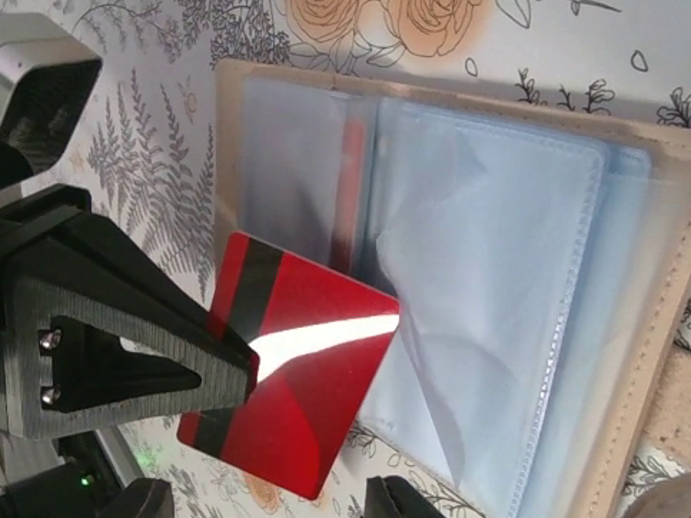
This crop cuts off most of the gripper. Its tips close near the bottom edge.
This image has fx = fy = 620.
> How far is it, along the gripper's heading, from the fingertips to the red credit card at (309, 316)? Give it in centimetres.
8.9 centimeters
